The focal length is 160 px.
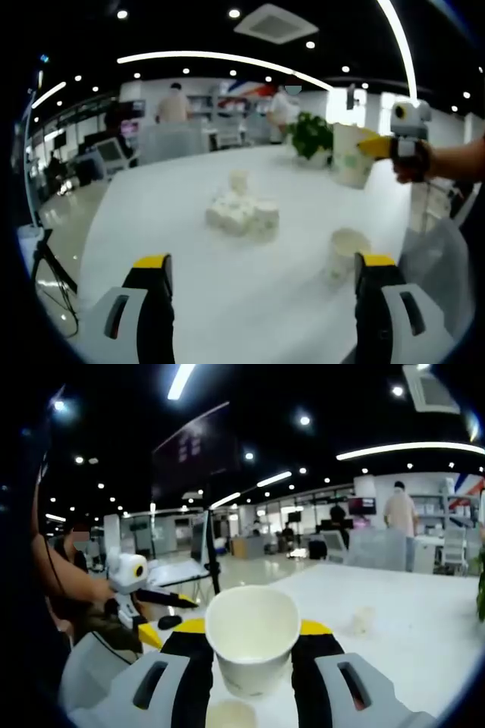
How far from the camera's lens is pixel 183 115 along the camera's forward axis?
204.3 centimetres

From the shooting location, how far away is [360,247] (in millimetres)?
203

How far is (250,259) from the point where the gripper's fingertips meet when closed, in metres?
0.198

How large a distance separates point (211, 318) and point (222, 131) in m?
2.996

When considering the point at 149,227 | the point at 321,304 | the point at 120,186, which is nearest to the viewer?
the point at 321,304

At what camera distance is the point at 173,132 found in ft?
3.129

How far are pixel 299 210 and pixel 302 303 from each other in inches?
11.64

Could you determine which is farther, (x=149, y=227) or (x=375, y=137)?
(x=149, y=227)

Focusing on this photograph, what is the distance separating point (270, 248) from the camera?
1.079 ft

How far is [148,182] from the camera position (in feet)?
2.070

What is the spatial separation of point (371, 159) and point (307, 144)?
0.646 meters

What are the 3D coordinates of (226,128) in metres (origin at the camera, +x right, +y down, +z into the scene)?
(-0.617, -1.103, 2.901)

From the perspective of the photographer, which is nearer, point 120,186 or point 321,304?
point 321,304

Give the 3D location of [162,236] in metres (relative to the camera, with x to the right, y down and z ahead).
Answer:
(-0.234, 0.123, 0.330)

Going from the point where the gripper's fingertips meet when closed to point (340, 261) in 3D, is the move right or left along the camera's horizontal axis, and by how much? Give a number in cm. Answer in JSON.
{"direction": "right", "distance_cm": 12.6}

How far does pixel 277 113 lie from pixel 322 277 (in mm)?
1693

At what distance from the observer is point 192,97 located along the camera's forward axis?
14.035ft

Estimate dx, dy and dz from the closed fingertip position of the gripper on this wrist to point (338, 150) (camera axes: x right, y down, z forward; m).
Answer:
(0.111, -0.099, 0.070)

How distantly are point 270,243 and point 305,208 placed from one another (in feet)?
0.630

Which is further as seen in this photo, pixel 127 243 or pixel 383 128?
pixel 383 128

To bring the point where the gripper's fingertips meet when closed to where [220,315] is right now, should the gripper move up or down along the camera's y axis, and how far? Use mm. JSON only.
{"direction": "down", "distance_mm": 144}

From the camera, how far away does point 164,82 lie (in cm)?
351.6

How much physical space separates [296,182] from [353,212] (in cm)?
28.0

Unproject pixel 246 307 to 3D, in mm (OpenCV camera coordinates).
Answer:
(-20, 188, 200)

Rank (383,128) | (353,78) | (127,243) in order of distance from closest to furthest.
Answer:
(127,243) < (353,78) < (383,128)

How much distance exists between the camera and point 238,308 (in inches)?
7.80

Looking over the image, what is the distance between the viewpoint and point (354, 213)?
451 mm
